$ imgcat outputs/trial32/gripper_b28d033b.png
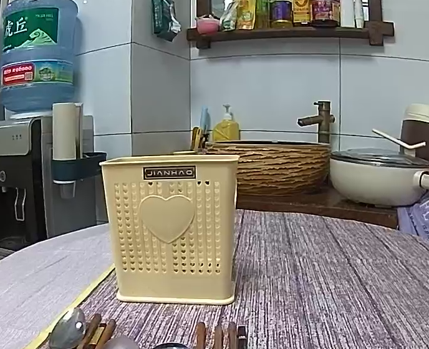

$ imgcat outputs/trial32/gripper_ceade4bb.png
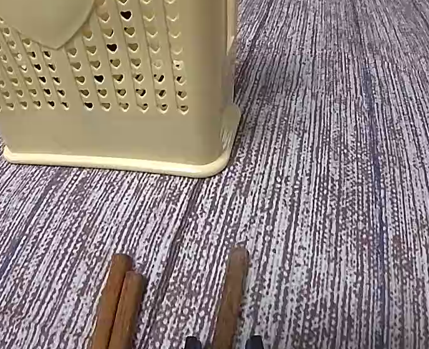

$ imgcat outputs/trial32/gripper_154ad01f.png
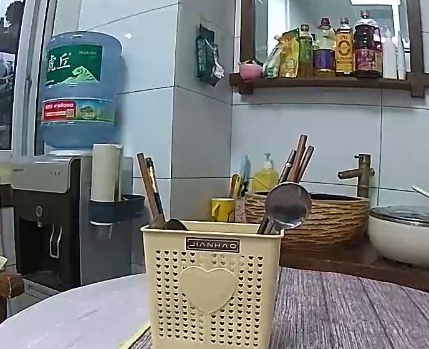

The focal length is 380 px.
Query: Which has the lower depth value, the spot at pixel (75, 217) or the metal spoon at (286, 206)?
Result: metal spoon at (286, 206)
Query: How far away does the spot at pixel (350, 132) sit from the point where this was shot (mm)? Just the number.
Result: 1337
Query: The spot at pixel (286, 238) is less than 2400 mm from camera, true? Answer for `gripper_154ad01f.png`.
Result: Yes.
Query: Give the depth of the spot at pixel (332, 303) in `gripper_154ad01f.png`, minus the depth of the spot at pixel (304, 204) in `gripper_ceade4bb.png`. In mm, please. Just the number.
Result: 429
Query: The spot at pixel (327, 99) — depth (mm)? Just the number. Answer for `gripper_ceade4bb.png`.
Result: 232
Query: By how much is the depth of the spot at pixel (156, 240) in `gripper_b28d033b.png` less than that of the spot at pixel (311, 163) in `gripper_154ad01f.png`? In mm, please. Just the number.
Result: 1011
